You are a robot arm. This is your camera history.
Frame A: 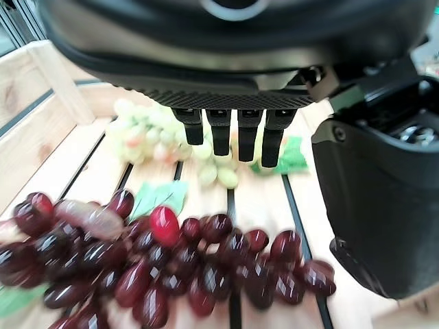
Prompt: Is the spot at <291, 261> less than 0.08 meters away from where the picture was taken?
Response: no

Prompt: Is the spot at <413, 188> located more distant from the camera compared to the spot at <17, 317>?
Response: no

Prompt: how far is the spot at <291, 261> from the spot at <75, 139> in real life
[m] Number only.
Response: 0.355

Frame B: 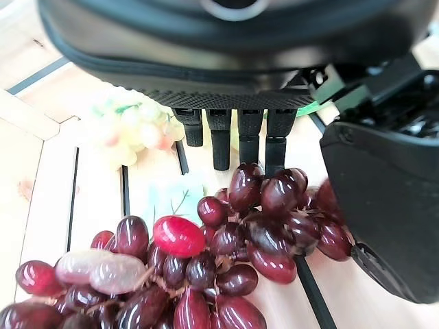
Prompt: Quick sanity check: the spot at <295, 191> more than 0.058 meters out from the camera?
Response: yes

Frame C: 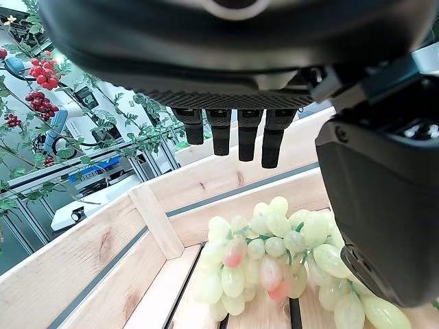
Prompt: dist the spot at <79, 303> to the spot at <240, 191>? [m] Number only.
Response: 0.248

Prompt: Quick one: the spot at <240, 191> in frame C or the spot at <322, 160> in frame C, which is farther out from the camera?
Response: spot at <240, 191> in frame C

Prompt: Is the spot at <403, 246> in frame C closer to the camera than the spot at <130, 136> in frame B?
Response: yes

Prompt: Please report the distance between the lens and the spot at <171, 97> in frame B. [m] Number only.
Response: 0.078

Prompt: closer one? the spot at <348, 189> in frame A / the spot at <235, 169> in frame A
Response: spot at <348, 189> in frame A

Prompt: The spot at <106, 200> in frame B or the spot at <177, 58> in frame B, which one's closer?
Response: spot at <177, 58> in frame B

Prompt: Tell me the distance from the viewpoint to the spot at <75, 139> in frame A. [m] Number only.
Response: 0.330

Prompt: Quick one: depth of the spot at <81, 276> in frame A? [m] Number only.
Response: 0.156

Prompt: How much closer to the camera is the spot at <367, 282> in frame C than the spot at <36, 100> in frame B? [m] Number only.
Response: 0.190

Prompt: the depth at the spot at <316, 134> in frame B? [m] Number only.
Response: 0.176

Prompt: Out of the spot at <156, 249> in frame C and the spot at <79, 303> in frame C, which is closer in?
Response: spot at <79, 303> in frame C

